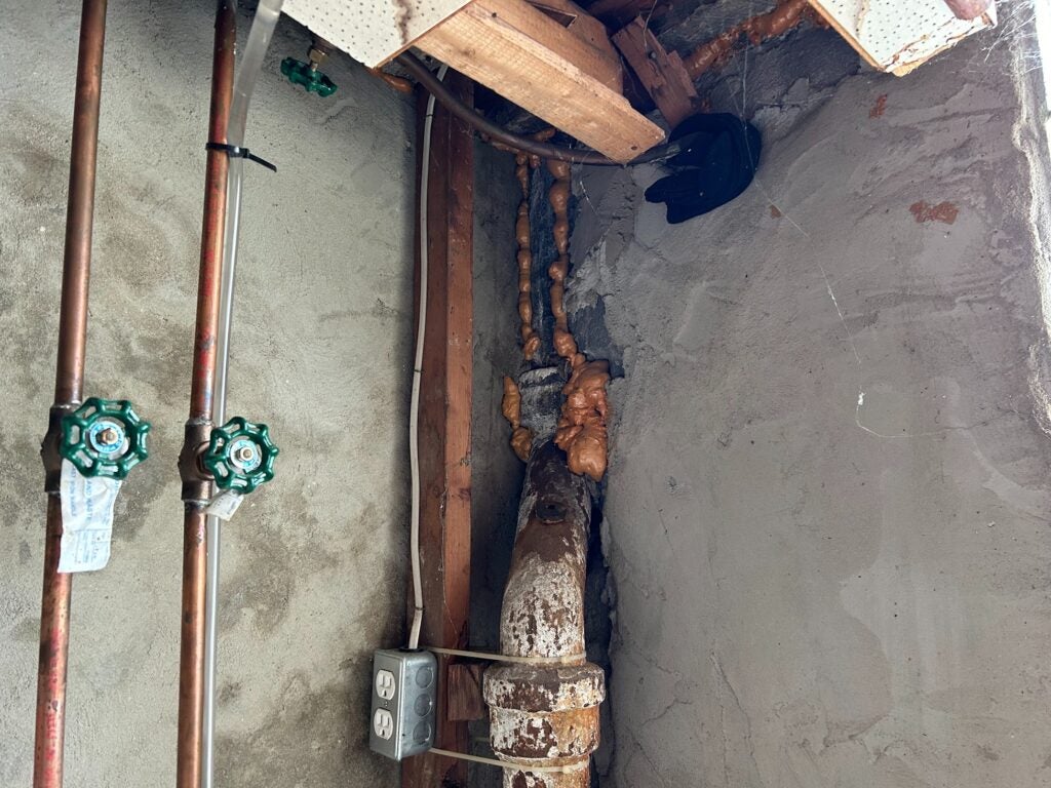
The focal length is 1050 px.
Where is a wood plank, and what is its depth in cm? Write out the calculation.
Position in the image: (658, 72)
Edges: (626, 26), (689, 116)
Size in pixels = √((689 − 626)² + (116 − 26)²) = 110 px
Actual size ≈ 12.1 cm
Distance = focal length × actual size ÷ size in pixels = 1050 × 12.1 ÷ 110 = 115.5 cm
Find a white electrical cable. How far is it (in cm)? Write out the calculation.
Position in the image: (418, 379)
Edges: (413, 647), (442, 63)
Size in pixels = √((442 − 413)² + (647 − 63)²) = 585 px
Actual size ≈ 65.2 cm
Distance = focal length × actual size ÷ size in pixels = 1050 × 65.2 ÷ 585 = 117.0 cm
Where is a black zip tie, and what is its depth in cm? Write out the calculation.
Position in the image: (239, 154)
Edges: (206, 143), (276, 167)
Size in pixels = √((276 − 206)² + (167 − 143)²) = 74 px
Actual size ≈ 6.6 cm
Distance = focal length × actual size ÷ size in pixels = 1050 × 6.6 ÷ 74 = 93.6 cm
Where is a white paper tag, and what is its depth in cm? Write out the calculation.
Position in the image: (85, 519)
Edges: (84, 570), (87, 477)
Size in pixels = √((87 − 84)² + (570 − 477)²) = 93 px
Actual size ≈ 7.2 cm
Distance = focal length × actual size ÷ size in pixels = 1050 × 7.2 ÷ 93 = 81.3 cm
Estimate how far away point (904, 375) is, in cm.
98.5
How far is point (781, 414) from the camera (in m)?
1.060
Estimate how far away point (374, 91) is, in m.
1.214
